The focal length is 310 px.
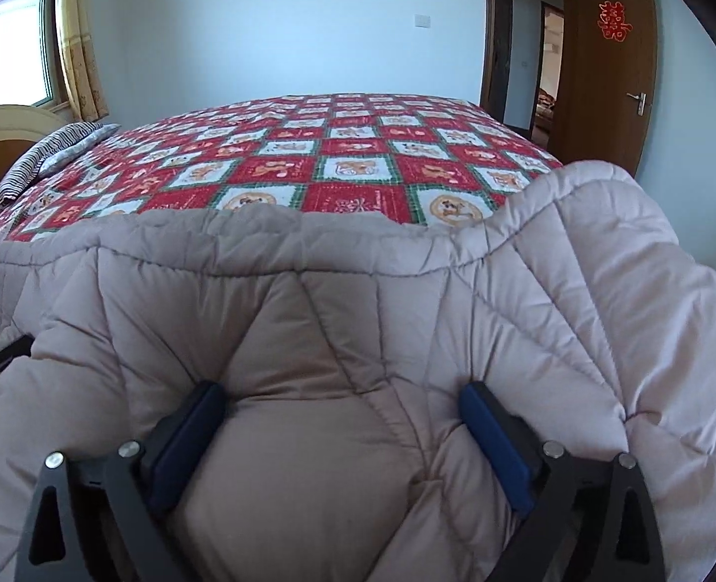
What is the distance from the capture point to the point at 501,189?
0.315 metres

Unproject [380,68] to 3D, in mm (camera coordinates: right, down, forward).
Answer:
(168, -1429, 1578)

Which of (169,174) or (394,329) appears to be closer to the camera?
(394,329)

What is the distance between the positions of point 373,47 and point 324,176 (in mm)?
1839

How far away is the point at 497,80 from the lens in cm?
277.1

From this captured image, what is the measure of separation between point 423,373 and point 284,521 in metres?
0.072

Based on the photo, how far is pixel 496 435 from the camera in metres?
0.079

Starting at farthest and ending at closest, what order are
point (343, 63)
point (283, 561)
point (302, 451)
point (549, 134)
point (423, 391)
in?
point (549, 134) → point (343, 63) → point (423, 391) → point (302, 451) → point (283, 561)

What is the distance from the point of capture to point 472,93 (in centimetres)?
168.3

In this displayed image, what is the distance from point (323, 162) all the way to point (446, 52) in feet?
6.286

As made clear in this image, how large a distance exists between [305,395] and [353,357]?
0.023 metres

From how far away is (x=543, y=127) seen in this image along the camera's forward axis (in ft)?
10.449

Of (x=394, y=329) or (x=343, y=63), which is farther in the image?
(x=343, y=63)

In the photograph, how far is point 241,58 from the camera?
1434mm

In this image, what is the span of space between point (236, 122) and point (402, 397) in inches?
29.32

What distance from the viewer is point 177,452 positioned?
6.6 cm

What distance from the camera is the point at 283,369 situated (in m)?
0.105

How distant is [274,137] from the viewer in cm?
45.9

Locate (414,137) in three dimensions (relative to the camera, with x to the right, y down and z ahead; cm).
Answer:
(9.8, -25.7, 46.1)

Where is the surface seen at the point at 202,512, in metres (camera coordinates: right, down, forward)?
(-0.043, 0.063, 0.062)

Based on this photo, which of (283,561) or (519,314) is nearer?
(283,561)

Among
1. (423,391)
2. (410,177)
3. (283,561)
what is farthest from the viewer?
(410,177)

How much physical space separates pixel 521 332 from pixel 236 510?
0.123 meters
